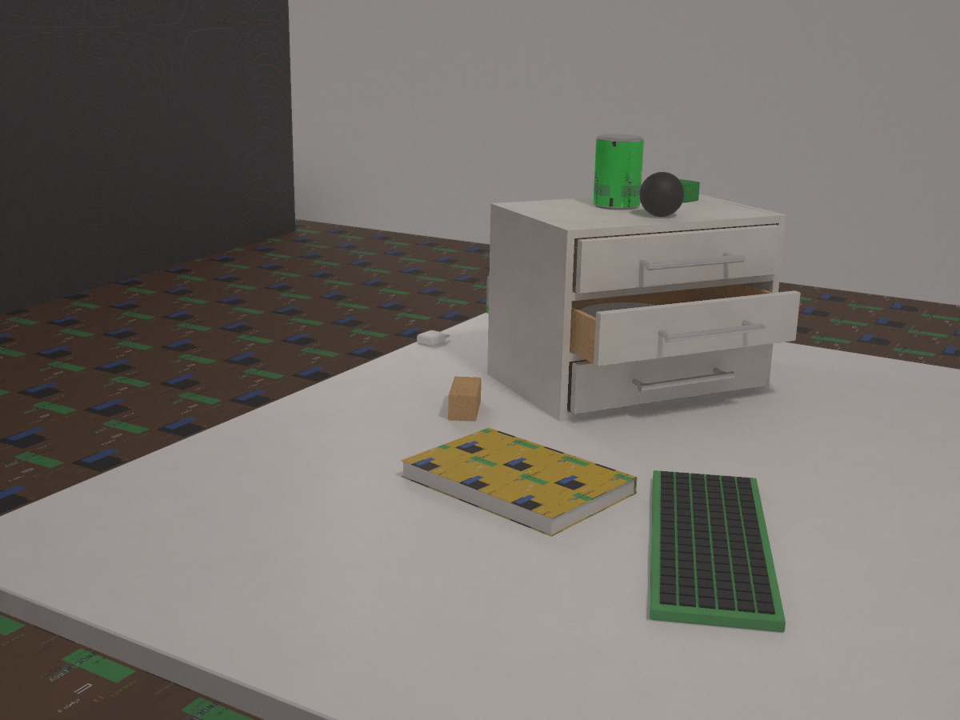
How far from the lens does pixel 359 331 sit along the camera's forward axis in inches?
196.15

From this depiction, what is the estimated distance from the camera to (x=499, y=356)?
1.81 metres

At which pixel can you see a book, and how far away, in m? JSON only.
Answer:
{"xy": [520, 480], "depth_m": 1.373}

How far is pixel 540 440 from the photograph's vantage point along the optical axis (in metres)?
1.57

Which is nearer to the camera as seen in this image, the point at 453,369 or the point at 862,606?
the point at 862,606

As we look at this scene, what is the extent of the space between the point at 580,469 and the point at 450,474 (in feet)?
0.54

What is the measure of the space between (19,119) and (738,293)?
13.948ft

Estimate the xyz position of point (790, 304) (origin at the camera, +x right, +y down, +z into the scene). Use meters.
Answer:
(0.466, -0.084, 1.679)

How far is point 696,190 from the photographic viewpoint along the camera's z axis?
1.83 meters

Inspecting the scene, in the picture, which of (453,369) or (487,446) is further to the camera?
(453,369)

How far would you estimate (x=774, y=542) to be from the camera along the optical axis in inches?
50.10

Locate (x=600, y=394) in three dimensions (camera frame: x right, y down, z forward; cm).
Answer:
(17.8, 5.1, 164.7)

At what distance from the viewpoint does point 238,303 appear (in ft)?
17.80

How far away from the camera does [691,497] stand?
4.449ft

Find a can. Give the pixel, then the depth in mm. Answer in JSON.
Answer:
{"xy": [618, 171], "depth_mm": 1717}

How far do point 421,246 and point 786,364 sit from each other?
16.509 feet

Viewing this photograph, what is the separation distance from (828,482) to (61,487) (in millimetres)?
2518

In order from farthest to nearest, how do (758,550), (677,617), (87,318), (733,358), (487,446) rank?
1. (87,318)
2. (733,358)
3. (487,446)
4. (758,550)
5. (677,617)

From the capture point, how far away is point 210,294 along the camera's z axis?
18.317ft
